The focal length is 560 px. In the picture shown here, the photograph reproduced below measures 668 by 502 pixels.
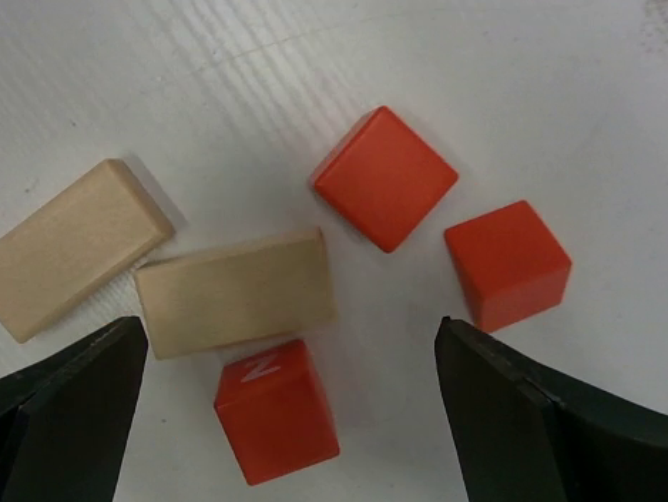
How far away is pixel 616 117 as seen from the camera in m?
0.188

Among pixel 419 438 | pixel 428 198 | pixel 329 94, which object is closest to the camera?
pixel 428 198

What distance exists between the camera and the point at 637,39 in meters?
0.185

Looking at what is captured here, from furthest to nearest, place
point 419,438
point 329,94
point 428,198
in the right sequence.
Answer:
1. point 419,438
2. point 329,94
3. point 428,198

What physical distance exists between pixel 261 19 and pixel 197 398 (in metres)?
0.126

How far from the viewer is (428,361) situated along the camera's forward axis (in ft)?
0.641

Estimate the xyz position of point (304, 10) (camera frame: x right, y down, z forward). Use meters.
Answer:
(-0.009, -0.074, 0.173)

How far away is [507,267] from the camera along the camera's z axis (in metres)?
0.177

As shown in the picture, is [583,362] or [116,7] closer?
[116,7]

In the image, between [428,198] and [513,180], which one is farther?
[513,180]

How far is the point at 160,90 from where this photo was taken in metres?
0.172

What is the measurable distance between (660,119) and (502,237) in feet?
0.216

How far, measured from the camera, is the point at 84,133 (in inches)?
6.74

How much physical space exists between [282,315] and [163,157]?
0.206ft

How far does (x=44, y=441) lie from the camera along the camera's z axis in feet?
0.288

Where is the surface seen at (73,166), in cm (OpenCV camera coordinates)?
(-8.3, -2.7, 17.2)

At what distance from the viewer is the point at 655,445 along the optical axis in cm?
6.5

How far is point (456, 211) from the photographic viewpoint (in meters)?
0.188

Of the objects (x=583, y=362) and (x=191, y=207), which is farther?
(x=583, y=362)

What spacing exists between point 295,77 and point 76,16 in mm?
70

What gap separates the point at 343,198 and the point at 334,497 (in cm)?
11.2

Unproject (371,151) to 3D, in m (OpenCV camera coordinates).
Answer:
(0.010, -0.027, 0.153)

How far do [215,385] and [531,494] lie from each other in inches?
4.79
